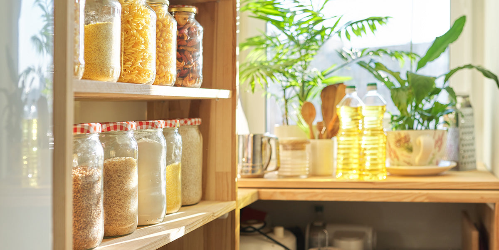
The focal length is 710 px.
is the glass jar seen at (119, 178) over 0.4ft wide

No

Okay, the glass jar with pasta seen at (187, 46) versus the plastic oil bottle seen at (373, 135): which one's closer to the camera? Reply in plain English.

Closer: the glass jar with pasta

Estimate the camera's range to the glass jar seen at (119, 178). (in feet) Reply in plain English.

That's 4ft.

